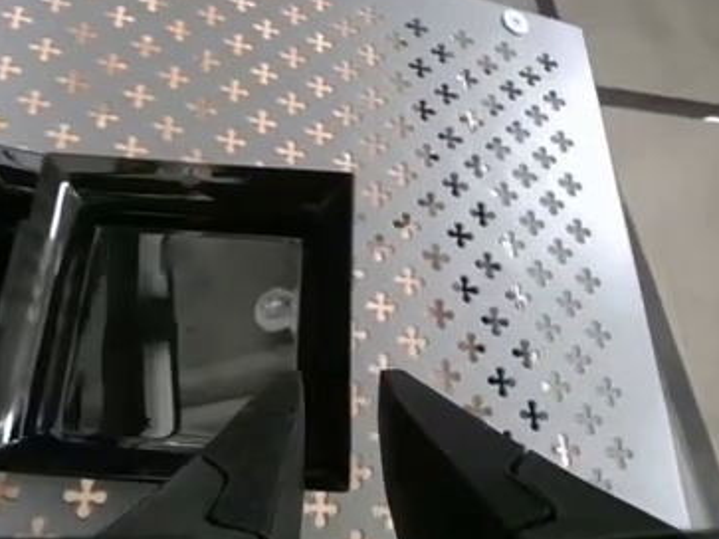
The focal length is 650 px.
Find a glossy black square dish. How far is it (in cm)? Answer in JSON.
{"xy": [163, 290], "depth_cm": 13.9}
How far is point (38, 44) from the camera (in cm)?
15.7
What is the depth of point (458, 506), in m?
0.073
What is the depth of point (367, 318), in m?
0.161
